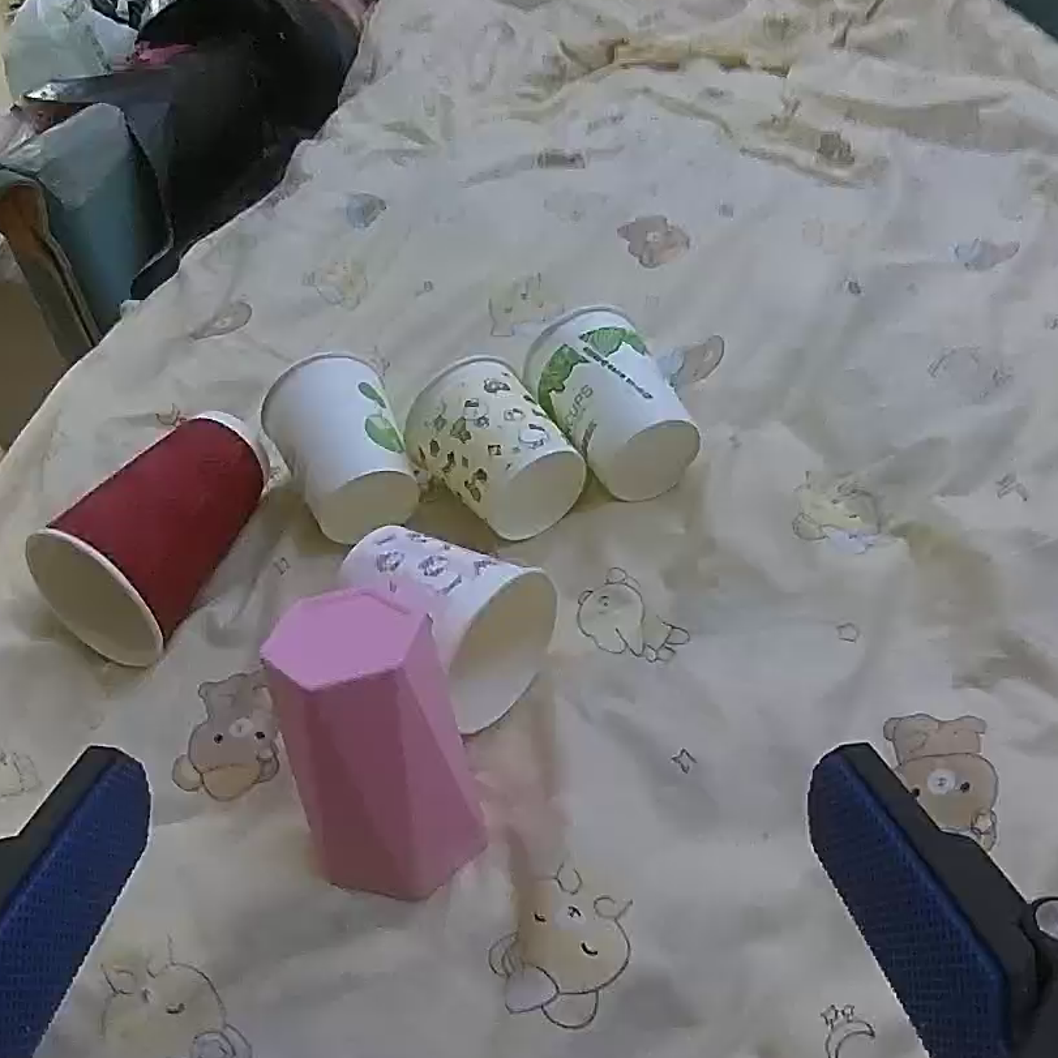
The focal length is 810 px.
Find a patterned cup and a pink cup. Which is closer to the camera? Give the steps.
Patterned cup: at (463, 604), depth ≈ 28.9 cm
Pink cup: at (372, 748), depth ≈ 23.2 cm
Compare the depths: 23.2 < 28.9
Closer: pink cup
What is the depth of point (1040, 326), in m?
0.406
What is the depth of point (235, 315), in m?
0.542
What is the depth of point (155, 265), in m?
0.703
